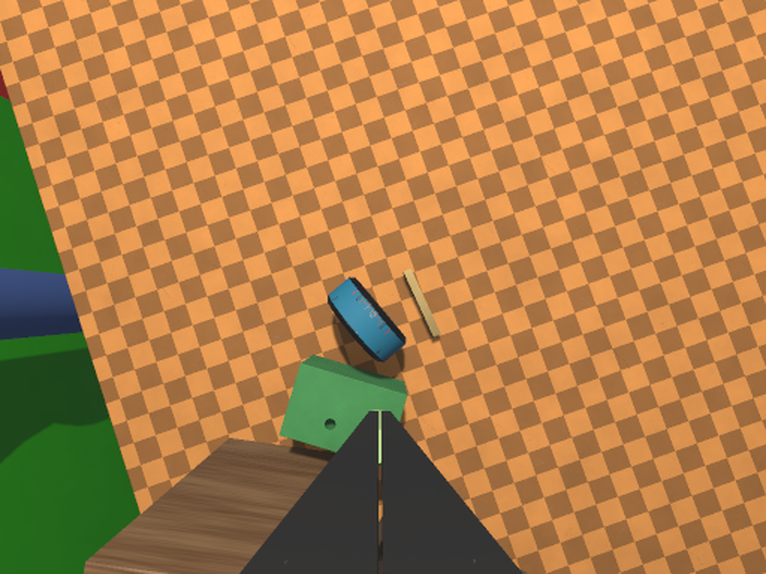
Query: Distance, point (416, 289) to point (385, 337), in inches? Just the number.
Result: 3.4
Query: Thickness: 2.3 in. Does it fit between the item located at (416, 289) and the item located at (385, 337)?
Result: No.
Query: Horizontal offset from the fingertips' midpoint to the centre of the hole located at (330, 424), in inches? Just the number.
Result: 3.4
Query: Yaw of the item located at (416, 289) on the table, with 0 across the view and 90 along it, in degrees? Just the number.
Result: 65
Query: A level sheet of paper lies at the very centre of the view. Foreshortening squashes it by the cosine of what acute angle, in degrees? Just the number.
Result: 2
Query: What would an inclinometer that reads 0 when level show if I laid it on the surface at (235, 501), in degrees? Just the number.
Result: 90
